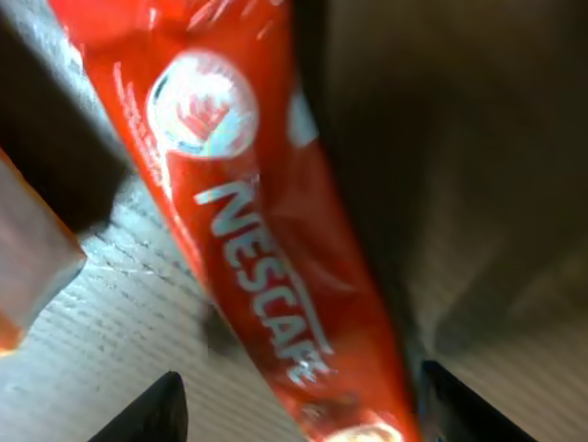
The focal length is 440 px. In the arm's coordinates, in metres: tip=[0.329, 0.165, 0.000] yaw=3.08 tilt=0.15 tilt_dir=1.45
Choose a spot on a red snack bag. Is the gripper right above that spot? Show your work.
Red snack bag: at (188, 60)
Going straight down, the gripper lands at: (289, 404)
Error right in the image ≈ -0.013 m
Error up in the image ≈ 0.069 m
Image right, in the arm's axes = (cos(yaw), sin(yaw)) = (cos(3.08), sin(3.08)) = (-0.998, 0.062)
Image up, in the arm's axes = (-sin(yaw), cos(yaw)) = (-0.062, -0.998)
Move = error right × image right + error up × image up = -0.013 × (-0.998, 0.062) + 0.069 × (-0.062, -0.998) = (0.009, -0.070) m
New position = tip + move = (0.329, 0.165) + (0.009, -0.070) = (0.338, 0.095) m
Distance to move = √(0.009² + (-0.070)²) = 0.071 m
Lined up (within 0.02 m)? 0.071 ≥ 0.02, so no
